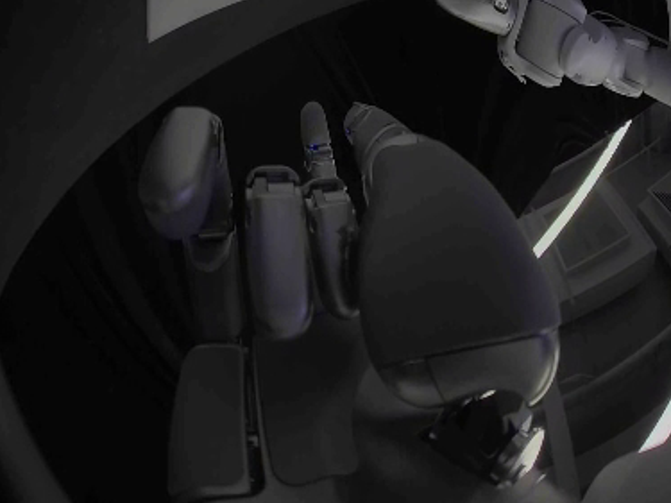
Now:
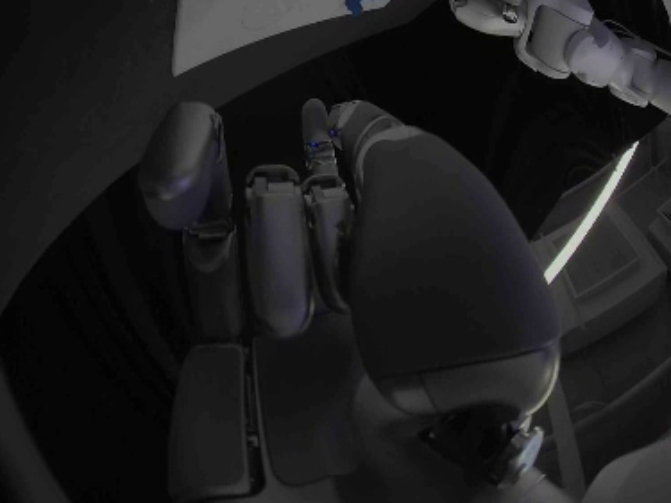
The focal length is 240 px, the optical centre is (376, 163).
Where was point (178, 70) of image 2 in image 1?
[153, 36]
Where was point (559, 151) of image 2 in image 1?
[551, 124]
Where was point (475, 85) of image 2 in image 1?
[467, 54]
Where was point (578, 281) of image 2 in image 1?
[568, 256]
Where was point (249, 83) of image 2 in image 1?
[231, 49]
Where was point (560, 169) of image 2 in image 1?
[552, 142]
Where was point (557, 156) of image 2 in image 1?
[549, 130]
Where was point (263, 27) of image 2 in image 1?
out of view
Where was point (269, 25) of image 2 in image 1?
out of view
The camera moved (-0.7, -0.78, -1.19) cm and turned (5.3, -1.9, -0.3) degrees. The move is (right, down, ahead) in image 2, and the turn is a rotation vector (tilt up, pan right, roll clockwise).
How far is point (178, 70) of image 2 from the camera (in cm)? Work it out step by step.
Match in image 1: (153, 36)
Lens distortion: too large to triangulate
Depth ≈ 16.1 cm
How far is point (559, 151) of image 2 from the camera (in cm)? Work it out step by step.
Match in image 1: (551, 124)
Lens distortion: too large to triangulate
Depth ≈ 91.9 cm
